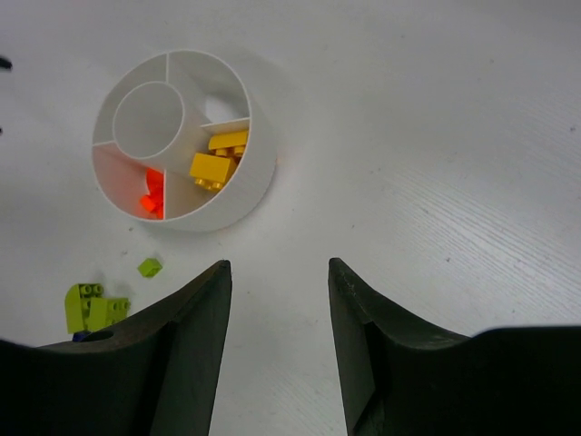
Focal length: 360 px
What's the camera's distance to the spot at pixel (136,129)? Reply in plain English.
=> The distance from the camera to the spot at pixel (136,129) is 28.2 centimetres.
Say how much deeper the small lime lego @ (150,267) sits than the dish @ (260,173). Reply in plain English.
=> Seen from the camera, the small lime lego @ (150,267) lies further off than the dish @ (260,173) by about 5.7 centimetres.
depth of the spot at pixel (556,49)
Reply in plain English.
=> The spot at pixel (556,49) appears at a camera distance of 30.9 centimetres.
